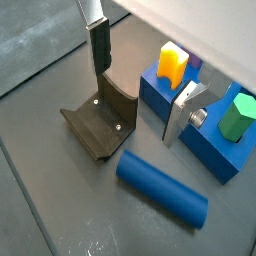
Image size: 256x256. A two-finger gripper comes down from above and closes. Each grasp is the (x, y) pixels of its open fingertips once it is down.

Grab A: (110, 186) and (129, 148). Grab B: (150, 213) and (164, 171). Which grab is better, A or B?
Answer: B

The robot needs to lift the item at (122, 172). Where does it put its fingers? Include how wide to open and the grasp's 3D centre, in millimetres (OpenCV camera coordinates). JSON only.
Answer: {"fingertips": [[148, 221], [169, 168]], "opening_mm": 84, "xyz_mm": [61, 86, 275]}

